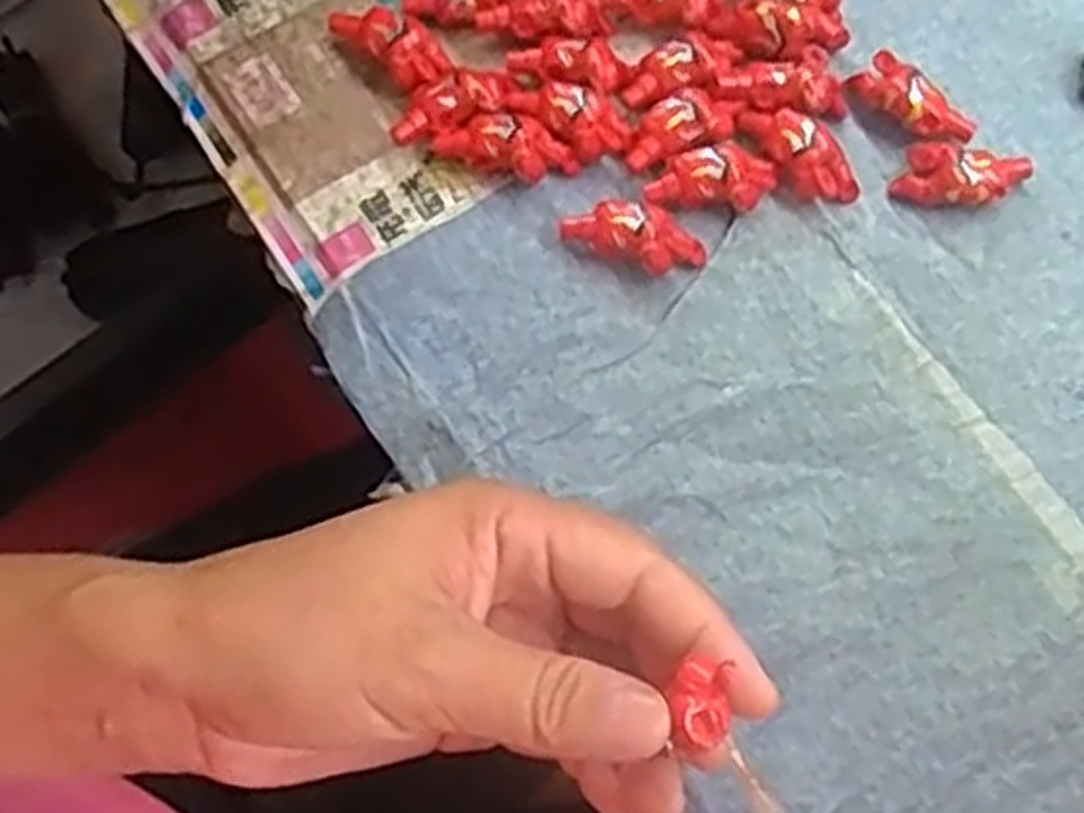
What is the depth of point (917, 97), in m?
0.36
